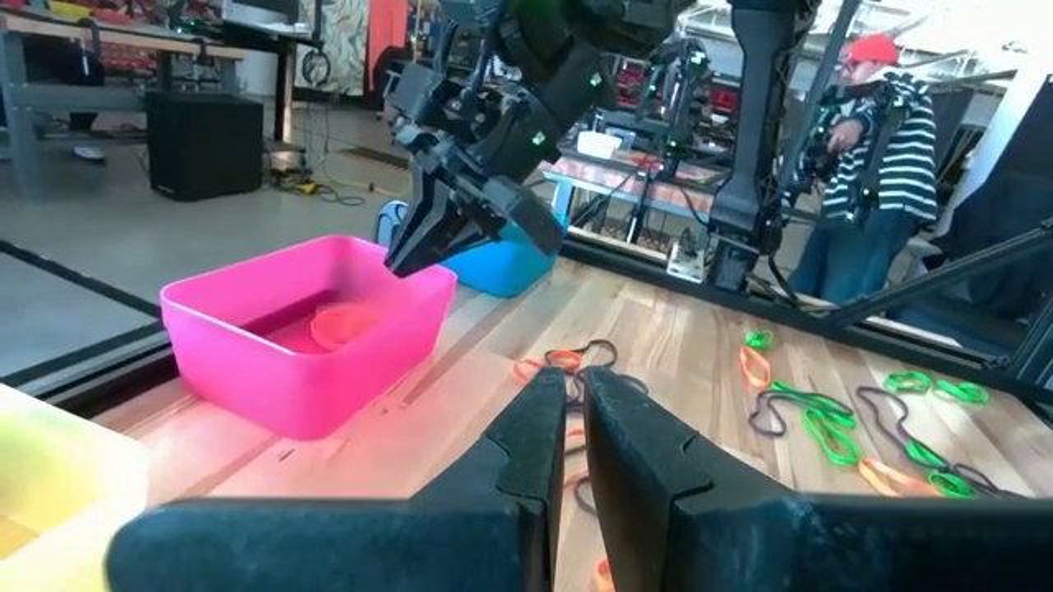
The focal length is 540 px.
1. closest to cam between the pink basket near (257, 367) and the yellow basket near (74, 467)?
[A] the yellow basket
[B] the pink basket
A
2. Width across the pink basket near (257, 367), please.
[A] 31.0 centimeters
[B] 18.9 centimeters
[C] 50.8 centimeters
B
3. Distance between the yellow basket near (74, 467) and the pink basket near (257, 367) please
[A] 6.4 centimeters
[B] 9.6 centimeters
B
